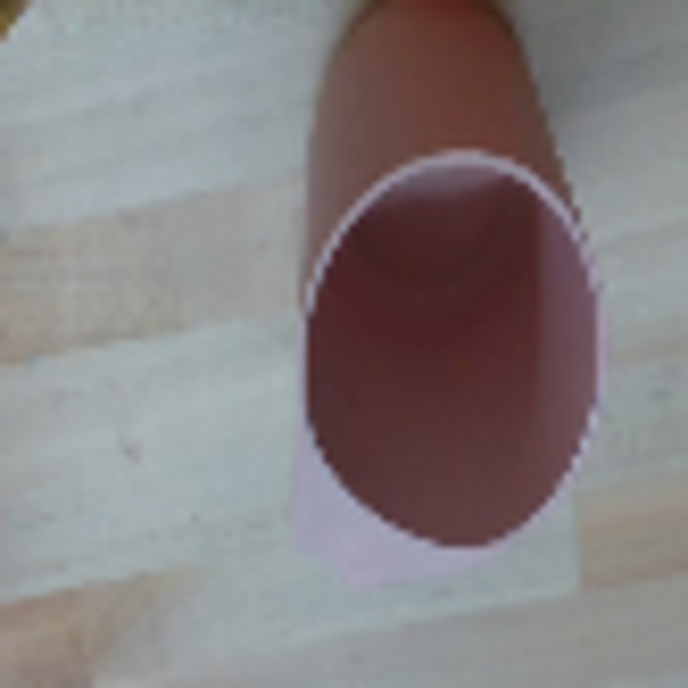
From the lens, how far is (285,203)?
313 mm

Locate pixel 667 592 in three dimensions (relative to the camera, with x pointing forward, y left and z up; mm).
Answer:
(360, -114, -66)

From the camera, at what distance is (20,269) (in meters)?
0.320

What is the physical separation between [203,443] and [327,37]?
0.108m

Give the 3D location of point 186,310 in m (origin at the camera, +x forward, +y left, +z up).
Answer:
(0.324, 0.050, 0.008)

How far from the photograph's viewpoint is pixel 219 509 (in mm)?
347

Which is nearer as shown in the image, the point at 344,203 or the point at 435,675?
the point at 344,203

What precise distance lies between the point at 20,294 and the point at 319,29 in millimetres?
112

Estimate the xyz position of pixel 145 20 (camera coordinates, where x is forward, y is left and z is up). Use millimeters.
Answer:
(296, 56, 69)

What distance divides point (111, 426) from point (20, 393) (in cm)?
3.0

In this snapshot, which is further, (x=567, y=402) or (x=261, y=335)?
(x=261, y=335)

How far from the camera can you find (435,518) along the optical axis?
0.239m

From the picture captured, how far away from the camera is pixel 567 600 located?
361 mm

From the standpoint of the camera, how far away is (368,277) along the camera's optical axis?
0.312 m

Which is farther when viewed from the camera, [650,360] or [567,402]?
[650,360]

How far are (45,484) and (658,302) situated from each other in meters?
0.206

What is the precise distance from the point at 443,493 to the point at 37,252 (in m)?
0.148

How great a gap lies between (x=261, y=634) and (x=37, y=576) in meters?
0.079

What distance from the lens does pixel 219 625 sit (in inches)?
14.27

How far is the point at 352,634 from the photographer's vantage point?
0.365 metres

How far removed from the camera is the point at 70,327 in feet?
1.071
